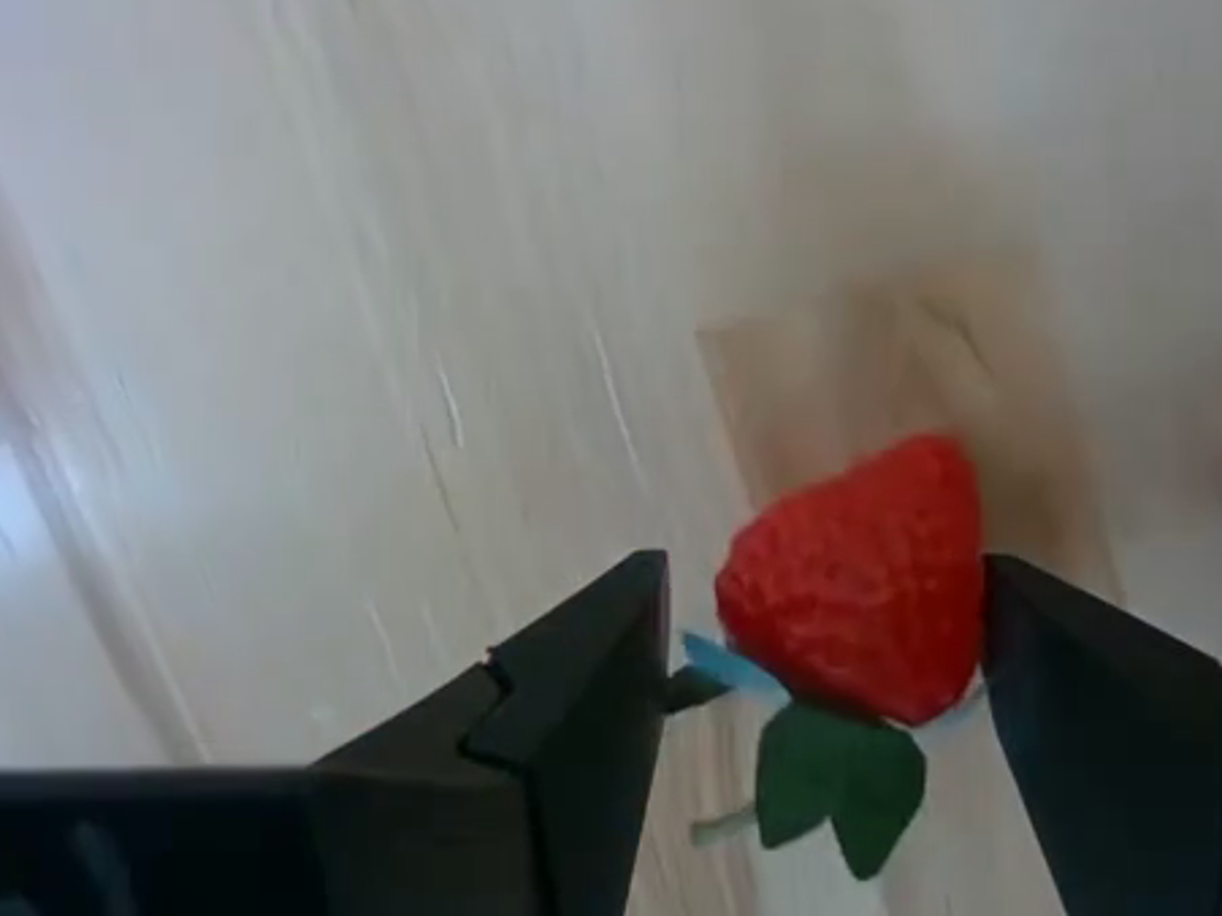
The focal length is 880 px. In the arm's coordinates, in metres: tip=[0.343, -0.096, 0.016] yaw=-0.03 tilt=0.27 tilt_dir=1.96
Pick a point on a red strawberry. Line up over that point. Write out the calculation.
Red strawberry: at (849, 589)
Spot straight below the gripper: (825, 589)
Offset right in the image: about 0.003 m
Offset up in the image: about 0.003 m
Image right, in the arm's axes = (cos(yaw), sin(yaw)) = (cos(-0.03), sin(-0.03)) = (1.000, -0.030)
Image up, in the arm's axes = (-sin(yaw), cos(yaw)) = (0.030, 1.000)
Move = offset right * image right + offset up * image up = 0.003 * (1.000, -0.030) + 0.003 * (0.030, 1.000) = (0.003, 0.003) m
New position = tip + move = (0.343, -0.096) + (0.003, 0.003) = (0.346, -0.093) m
Distance to move = sqrt(0.003^2 + 0.003^2) = 0.004 m
Already lined up (within 0.02 m)? 0.004 < 0.02, so yes
